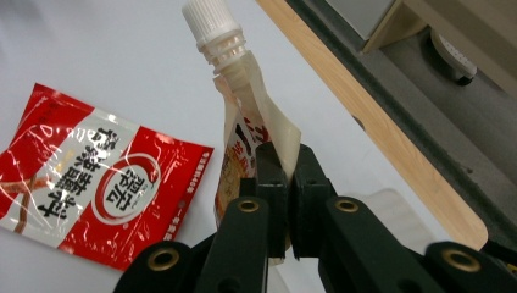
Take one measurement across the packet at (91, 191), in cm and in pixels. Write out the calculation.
Actual size ~ 15.9 cm
Edges: (69, 253), (119, 118)
Apparent size = sqrt((119 - 69)**2 + (253 - 118)**2) = 144 px
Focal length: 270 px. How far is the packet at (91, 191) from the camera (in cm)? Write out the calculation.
Depth = focal length * actual size / apparent size = 270 * 15.9 / 144 = 29.8 cm
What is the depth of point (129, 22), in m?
0.420
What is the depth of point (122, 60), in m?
0.381
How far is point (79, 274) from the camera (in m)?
0.249
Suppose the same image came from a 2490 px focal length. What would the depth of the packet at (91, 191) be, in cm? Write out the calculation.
Depth = focal length * actual size / apparent size = 2490 * 15.9 / 144 = 274.9 cm
